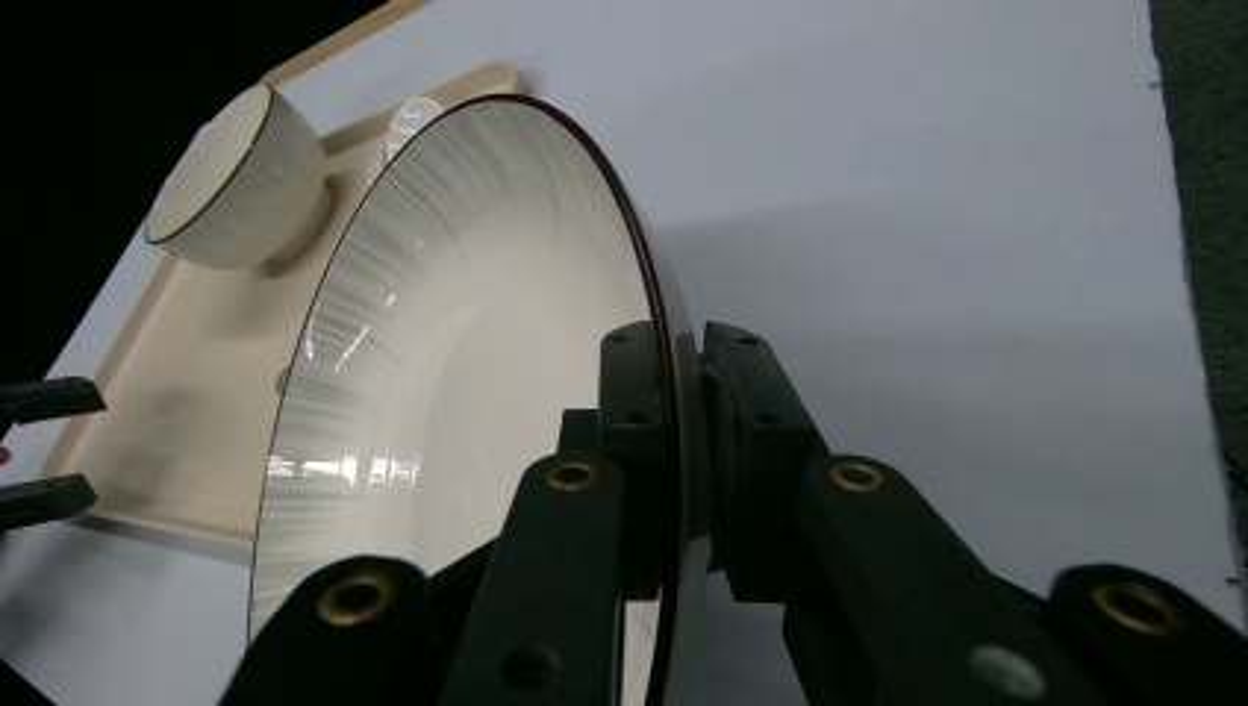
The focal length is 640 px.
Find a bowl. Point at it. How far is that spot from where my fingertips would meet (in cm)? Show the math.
Where the fingertips would meet: at (673, 390), depth ≈ 11.2 cm
Bowl: at (239, 207), depth ≈ 33.9 cm
Ahead = object depth − fingertip depth = 33.9 − 11.2 = 22.7 cm
Right of the fingertips ≈ -21.3 cm
Down from the fingertips ≈ -8.4 cm
Distance = √(ahead² + right² + down²) = √(22.7² + (-21.3)² + (-8.4)²) = 32.2 cm
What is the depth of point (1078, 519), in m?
0.131
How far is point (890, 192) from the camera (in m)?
0.190
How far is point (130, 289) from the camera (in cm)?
56.8
